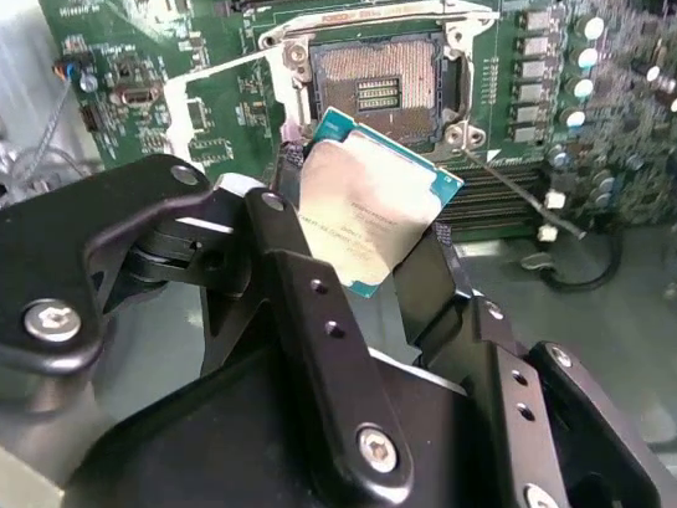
point <55, 234>-point <596, 193> closer to camera: Point <55, 234>
closer to viewer point <30, 468> vs point <181, 359>: Point <30, 468>
point <442, 352> observed depth: 12.0 centimeters
camera-to-point <304, 245> distance: 10.1 centimeters
point <30, 468> ↔ point <181, 359> distance: 18.6 centimeters
